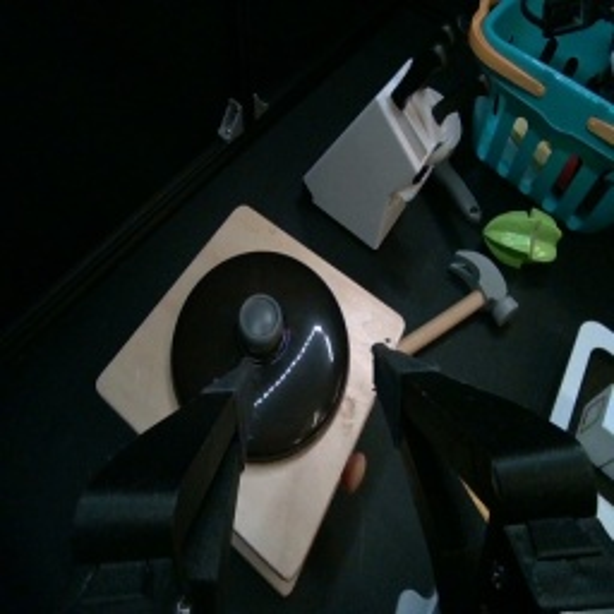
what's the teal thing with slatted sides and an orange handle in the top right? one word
basket

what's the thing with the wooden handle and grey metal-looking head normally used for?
hitting nails

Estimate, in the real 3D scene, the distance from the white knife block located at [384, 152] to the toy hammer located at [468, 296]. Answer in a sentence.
I get 148 mm.

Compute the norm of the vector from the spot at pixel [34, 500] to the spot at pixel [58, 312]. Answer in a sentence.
It comes to 145 mm.

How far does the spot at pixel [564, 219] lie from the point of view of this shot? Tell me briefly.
Looks like 465 mm.

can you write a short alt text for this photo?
a robot gripper reaches over a dark round lid on a wooden board, with toy-like items scattered on a black surface.

